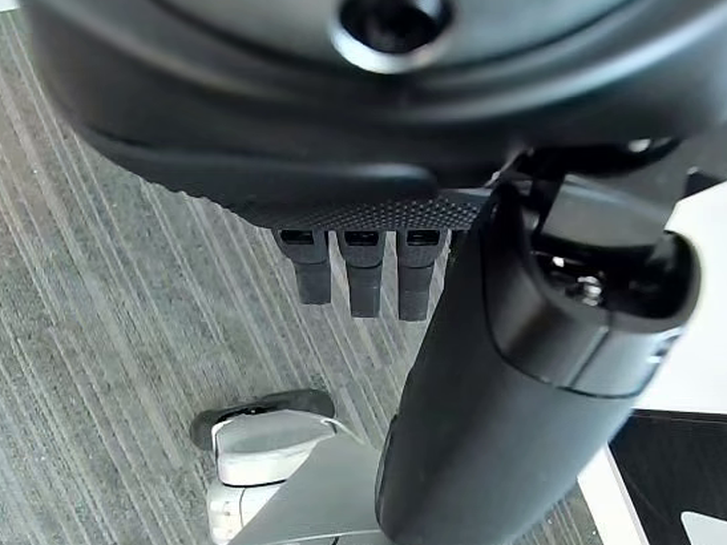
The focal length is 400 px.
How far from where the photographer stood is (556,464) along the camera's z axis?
6.5 centimetres

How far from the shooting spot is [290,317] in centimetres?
60.6

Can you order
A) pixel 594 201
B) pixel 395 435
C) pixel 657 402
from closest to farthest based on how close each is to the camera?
pixel 594 201 → pixel 395 435 → pixel 657 402

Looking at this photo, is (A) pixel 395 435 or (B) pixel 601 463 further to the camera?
(B) pixel 601 463

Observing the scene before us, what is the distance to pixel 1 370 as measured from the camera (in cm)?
52.1

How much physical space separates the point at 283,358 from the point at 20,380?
0.32 m

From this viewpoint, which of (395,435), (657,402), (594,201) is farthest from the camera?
(657,402)

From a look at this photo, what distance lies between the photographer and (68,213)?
0.57m

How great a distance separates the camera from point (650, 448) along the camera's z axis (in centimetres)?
52.3

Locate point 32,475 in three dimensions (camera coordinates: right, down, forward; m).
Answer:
(-0.411, 0.253, 0.510)

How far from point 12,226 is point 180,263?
19.9cm

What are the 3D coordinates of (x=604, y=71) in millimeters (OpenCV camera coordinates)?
(26, -22, 44)

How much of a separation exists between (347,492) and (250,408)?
0.45m

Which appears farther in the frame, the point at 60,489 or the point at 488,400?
the point at 60,489

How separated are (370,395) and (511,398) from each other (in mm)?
586

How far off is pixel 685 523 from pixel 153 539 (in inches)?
28.73

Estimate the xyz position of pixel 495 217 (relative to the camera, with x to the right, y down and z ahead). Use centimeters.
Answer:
(2.1, -0.9, 6.3)

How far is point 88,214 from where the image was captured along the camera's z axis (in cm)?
57.0

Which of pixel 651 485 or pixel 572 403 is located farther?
pixel 651 485

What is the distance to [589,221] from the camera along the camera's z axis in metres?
0.06

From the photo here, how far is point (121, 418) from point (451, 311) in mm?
608

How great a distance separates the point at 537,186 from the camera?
0.06m

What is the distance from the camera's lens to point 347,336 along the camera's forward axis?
0.62m
